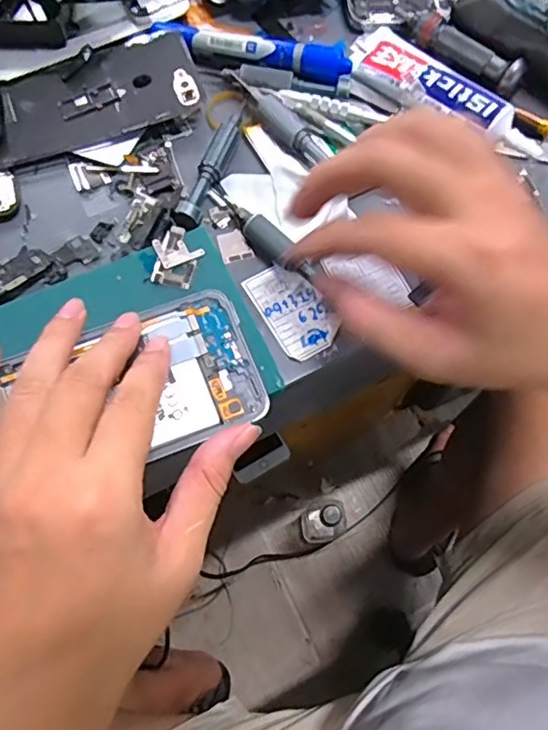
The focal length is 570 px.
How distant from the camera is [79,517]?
0.202 m

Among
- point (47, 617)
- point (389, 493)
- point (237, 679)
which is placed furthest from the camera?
point (389, 493)

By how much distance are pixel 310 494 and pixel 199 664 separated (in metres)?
0.321

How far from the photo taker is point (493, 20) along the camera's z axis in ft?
1.215

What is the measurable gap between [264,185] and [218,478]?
7.37 inches

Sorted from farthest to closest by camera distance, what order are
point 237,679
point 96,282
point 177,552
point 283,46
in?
point 237,679
point 283,46
point 96,282
point 177,552

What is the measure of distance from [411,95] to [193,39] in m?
0.147

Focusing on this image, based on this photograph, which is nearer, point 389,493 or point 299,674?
point 299,674

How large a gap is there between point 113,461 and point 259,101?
252 millimetres

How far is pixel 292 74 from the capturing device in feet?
1.209

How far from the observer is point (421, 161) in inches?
9.27

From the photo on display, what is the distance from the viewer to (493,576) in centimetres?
51.8

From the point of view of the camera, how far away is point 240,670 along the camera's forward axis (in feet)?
2.976

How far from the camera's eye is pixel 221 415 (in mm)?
285

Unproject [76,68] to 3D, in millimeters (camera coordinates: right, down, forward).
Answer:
(-128, -192, 368)

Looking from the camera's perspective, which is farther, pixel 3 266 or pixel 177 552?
pixel 3 266

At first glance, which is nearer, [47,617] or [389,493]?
[47,617]

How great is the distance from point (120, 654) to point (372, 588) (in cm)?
78.9

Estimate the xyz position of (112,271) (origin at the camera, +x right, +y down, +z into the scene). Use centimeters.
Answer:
(-9.0, -5.3, 31.7)

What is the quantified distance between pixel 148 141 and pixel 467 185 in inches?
8.43

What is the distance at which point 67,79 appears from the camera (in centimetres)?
36.5

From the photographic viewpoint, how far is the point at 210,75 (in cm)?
37.5

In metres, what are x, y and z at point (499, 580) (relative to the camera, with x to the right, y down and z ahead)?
(0.204, 0.195, 0.512)
